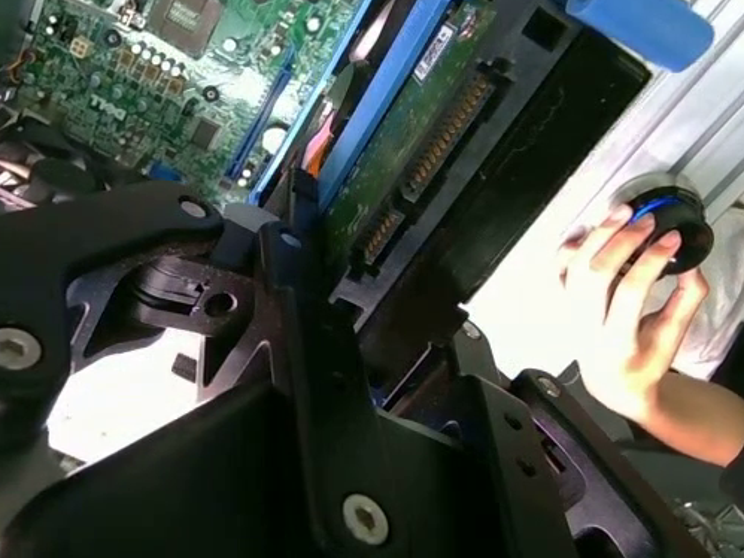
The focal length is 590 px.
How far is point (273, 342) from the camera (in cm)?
9.4
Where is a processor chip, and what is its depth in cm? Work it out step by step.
Position in the image: (184, 15)
Endpoints: (154, 1), (212, 31)
Size in pixels = √((212 - 154)² + (31 - 1)²) = 65 px
Actual size ≈ 4.2 cm
Distance from the camera = focal length × actual size / size in pixels = 590 × 4.2 / 65 = 38.1 cm
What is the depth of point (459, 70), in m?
0.106
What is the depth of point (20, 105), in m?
0.423
